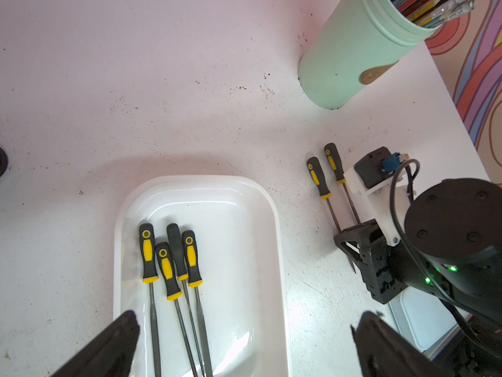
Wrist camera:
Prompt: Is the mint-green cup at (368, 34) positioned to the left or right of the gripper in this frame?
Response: Going by the photo, right.

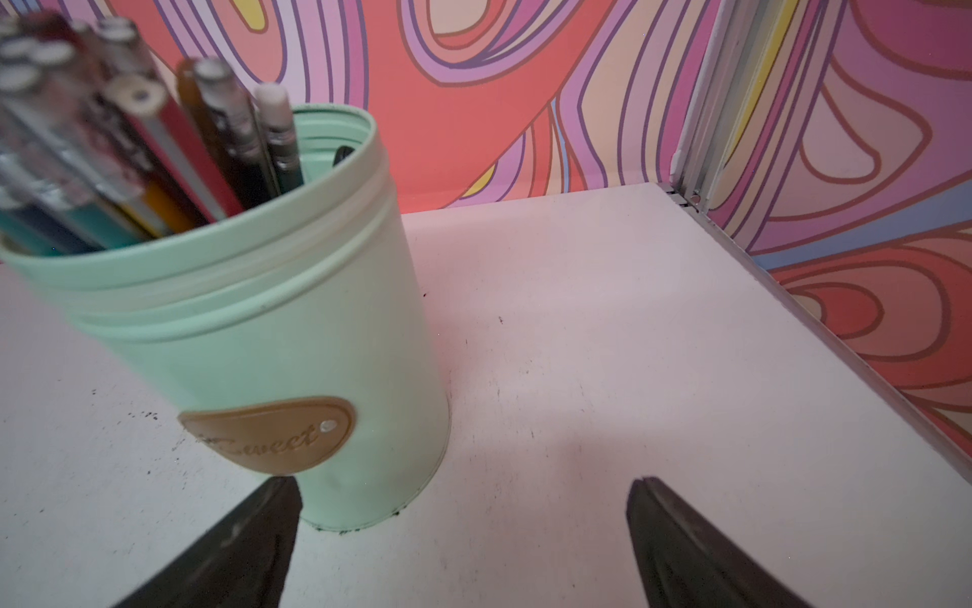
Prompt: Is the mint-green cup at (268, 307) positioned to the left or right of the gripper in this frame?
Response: Going by the photo, left.

